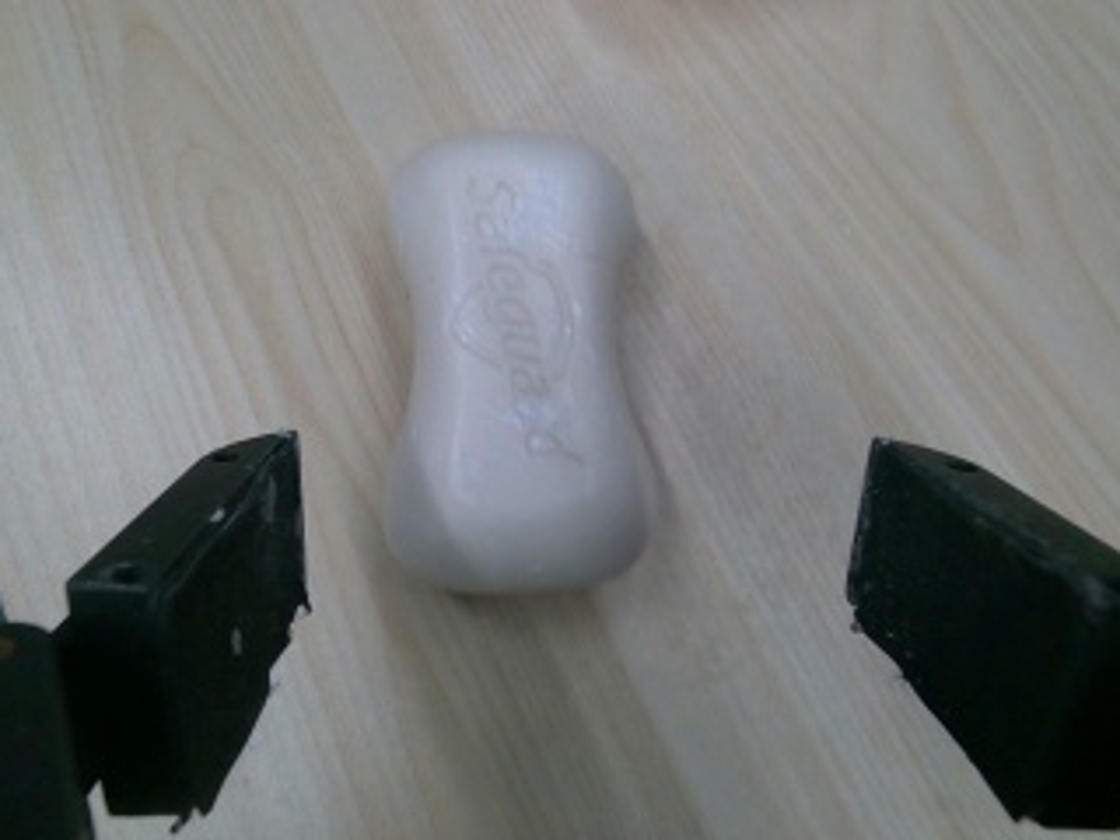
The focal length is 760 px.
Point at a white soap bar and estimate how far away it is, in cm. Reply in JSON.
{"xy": [523, 474], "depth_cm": 13.4}
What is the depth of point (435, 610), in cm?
15.6
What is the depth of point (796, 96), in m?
0.190
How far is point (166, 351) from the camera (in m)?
0.165
